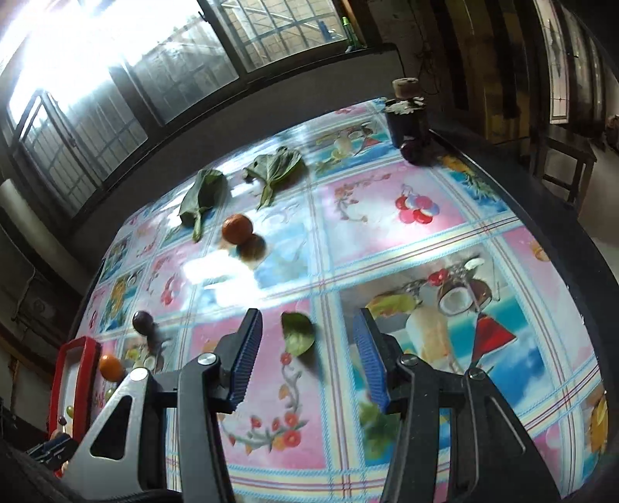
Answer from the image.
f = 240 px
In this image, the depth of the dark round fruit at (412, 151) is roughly 9.5 in.
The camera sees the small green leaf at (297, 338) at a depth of 6.4 in.
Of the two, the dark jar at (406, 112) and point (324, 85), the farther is point (324, 85).
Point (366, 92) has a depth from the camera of 38.1 in.
